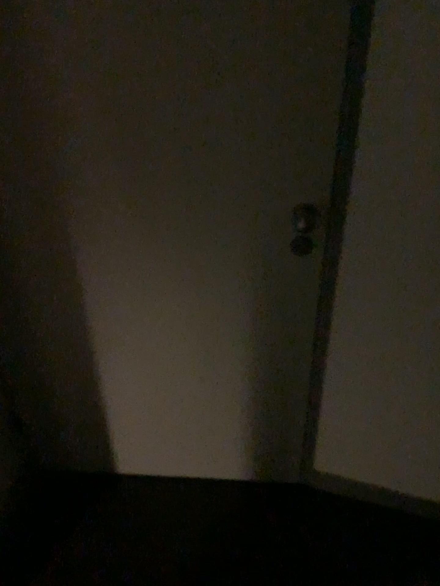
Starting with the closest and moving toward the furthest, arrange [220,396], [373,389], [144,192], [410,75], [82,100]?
1. [410,75]
2. [82,100]
3. [144,192]
4. [373,389]
5. [220,396]

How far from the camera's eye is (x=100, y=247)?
49.6 inches

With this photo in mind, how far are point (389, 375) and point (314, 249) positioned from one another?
1.43 feet

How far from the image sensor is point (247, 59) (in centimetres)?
99

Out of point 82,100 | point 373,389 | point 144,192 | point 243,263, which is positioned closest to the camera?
point 82,100

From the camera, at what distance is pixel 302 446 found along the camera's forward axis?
5.31 feet

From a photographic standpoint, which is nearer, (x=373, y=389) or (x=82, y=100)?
(x=82, y=100)

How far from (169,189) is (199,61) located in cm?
29

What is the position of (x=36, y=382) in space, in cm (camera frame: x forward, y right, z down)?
(155, -57, 30)

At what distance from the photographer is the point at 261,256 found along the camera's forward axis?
4.06 ft

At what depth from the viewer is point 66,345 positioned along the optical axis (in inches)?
57.3

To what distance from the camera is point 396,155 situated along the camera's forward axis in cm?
105

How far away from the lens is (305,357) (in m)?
1.40

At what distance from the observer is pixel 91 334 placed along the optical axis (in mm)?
1422

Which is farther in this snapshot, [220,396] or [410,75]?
[220,396]

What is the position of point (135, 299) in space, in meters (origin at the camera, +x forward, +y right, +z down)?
(1.34, -0.23, 0.04)

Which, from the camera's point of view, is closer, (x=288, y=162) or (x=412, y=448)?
(x=288, y=162)

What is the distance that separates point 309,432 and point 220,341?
1.51 feet

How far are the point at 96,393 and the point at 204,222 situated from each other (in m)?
0.70

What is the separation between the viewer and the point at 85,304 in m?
1.37

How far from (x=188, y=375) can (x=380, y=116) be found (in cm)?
87

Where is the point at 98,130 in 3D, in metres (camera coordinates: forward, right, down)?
(1.10, -0.27, -0.34)

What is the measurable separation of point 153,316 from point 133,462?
2.14ft
